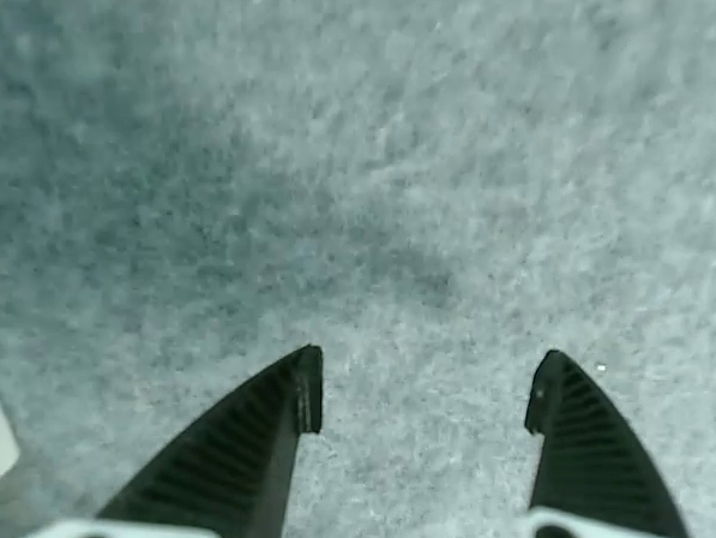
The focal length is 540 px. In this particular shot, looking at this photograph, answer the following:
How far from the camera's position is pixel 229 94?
135 mm

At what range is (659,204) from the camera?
139mm

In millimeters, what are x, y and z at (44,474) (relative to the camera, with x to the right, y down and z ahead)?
(-91, 60, 159)

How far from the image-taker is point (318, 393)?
0.380 feet

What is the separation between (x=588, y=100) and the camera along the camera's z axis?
5.26 inches

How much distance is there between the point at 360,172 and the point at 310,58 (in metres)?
0.030

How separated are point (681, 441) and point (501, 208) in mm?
87

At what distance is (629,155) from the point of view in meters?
0.136

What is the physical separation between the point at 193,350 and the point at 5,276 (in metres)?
0.053

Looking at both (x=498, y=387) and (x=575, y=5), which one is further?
(x=498, y=387)

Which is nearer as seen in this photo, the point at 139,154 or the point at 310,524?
the point at 139,154

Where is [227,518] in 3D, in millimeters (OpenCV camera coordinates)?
(-19, 36, 80)

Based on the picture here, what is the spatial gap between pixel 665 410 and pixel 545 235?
6.2 centimetres

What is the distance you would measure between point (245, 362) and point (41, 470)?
0.227ft

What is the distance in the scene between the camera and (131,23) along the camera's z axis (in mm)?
132

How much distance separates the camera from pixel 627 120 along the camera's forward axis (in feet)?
0.441

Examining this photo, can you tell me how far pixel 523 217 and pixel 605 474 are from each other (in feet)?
0.238

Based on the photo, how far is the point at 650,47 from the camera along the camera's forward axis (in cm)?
13.1

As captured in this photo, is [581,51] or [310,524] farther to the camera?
[310,524]

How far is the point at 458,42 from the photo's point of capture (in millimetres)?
132

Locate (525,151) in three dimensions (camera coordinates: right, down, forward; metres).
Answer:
(0.043, -0.030, 0.137)
